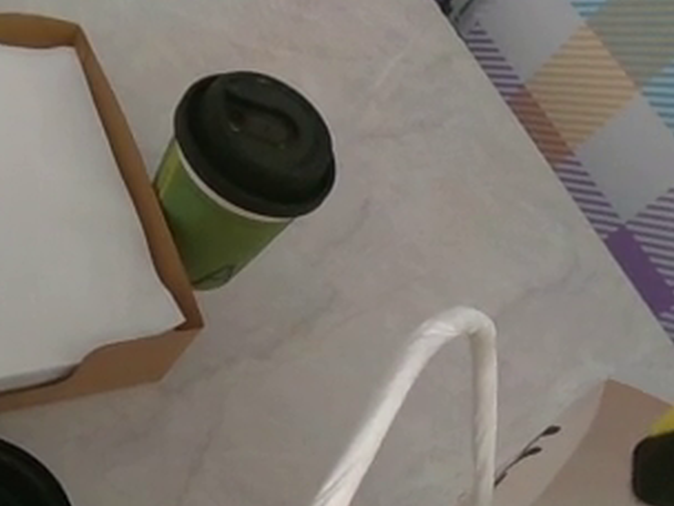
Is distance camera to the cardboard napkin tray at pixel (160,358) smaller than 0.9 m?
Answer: yes
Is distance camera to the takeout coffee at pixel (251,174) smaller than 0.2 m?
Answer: no
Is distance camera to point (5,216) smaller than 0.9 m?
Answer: yes
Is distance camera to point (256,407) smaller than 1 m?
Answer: yes
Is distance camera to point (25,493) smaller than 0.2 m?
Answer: no
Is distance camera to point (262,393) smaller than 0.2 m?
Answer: no
